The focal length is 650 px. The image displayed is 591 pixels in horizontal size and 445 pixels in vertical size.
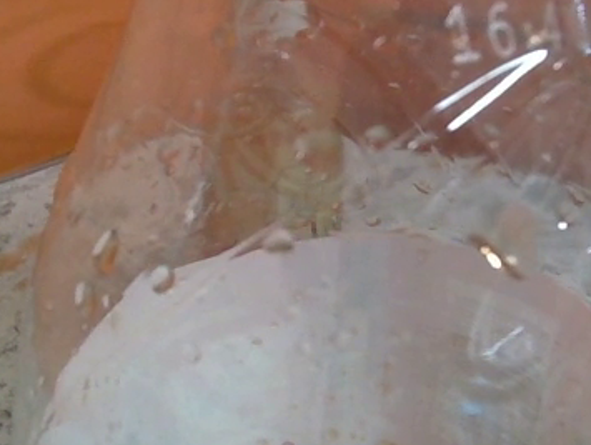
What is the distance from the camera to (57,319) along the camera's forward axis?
368mm

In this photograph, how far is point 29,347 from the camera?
1.147ft

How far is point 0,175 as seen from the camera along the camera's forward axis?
1.886 ft

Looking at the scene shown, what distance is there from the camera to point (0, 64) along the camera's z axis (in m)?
0.585

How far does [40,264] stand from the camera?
428 millimetres

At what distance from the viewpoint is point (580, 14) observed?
526 millimetres
